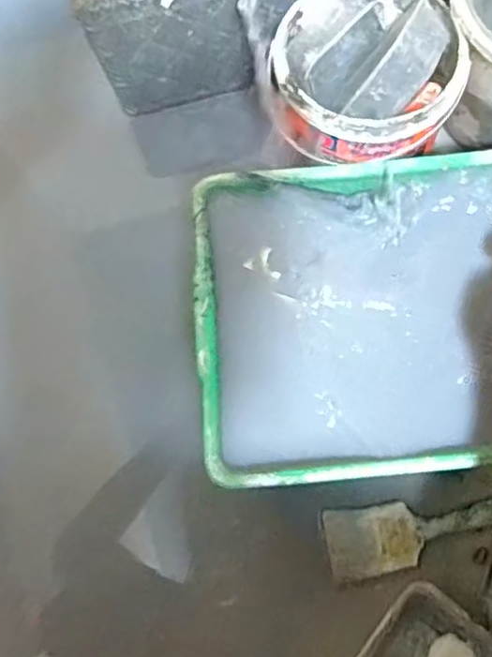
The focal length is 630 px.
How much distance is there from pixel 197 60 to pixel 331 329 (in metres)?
0.35

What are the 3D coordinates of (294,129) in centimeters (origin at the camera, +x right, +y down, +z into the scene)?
(5.0, -20.4, 63.2)

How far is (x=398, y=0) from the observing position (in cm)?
63.5

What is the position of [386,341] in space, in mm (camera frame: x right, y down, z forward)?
(137, 12, 608)

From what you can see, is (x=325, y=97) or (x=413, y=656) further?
(x=325, y=97)

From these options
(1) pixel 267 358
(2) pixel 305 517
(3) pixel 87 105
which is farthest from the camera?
(3) pixel 87 105

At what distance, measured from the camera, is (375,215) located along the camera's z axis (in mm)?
637

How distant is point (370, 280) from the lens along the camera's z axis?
624 millimetres

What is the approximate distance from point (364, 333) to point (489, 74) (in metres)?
0.29

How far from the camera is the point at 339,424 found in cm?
59.2

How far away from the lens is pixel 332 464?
58.7 cm

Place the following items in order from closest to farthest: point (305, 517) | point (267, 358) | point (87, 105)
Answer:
point (267, 358)
point (305, 517)
point (87, 105)

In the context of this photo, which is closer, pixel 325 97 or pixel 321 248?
pixel 321 248

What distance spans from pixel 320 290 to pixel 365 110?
7.22 inches

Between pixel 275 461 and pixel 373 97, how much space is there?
35.7 centimetres

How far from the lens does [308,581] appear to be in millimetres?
660

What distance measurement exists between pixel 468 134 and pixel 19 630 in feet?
2.37

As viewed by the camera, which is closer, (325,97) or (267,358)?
(267,358)

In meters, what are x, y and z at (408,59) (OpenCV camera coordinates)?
(0.148, -0.247, 0.551)

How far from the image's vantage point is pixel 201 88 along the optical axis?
766 mm

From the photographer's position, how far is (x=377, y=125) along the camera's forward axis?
1.889 feet

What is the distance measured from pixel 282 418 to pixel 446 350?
0.558 ft

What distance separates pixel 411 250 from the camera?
2.065 ft
